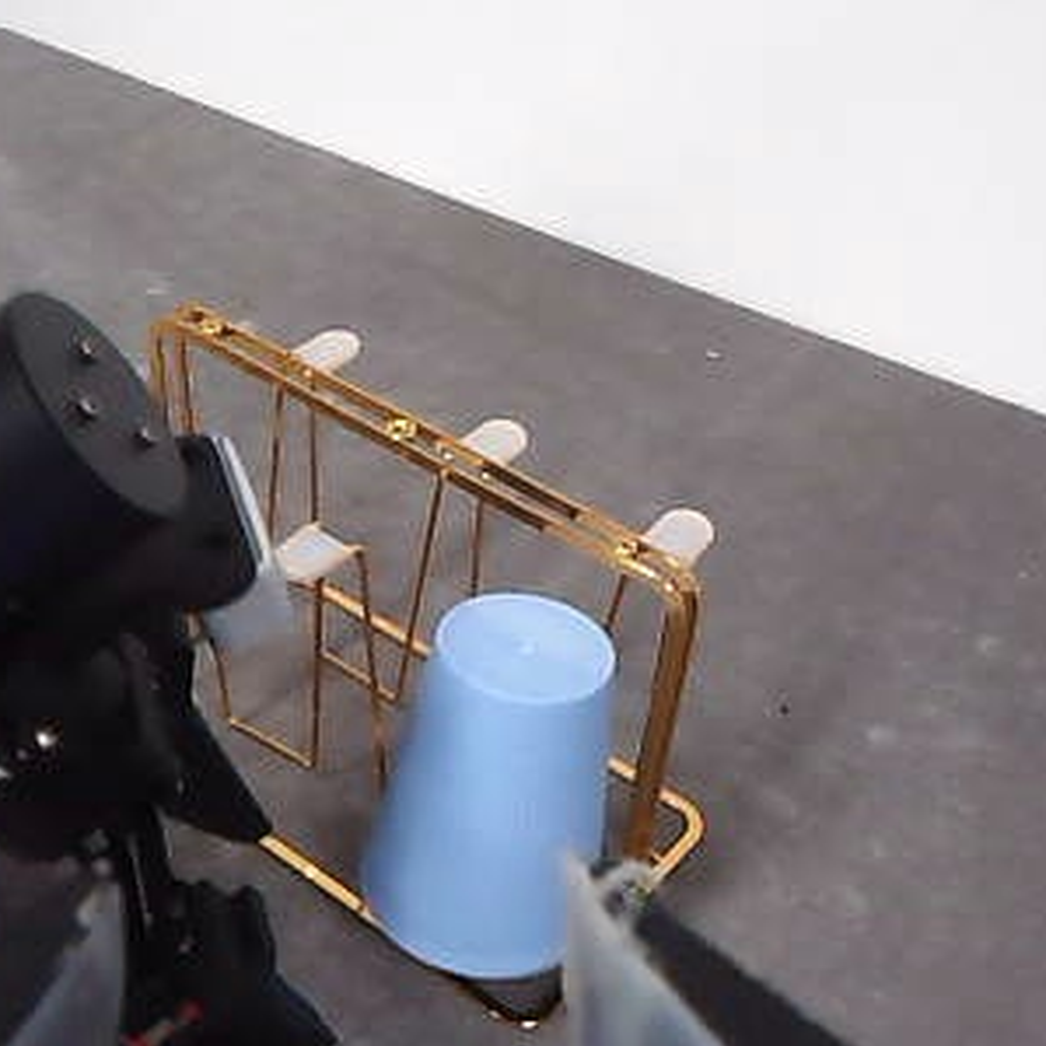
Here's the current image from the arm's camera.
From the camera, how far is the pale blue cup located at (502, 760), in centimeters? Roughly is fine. 47 cm from the camera.
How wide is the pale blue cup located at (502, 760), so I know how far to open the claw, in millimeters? Looks like 67 mm.
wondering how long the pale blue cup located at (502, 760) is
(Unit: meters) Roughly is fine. Looks like 0.13 m.
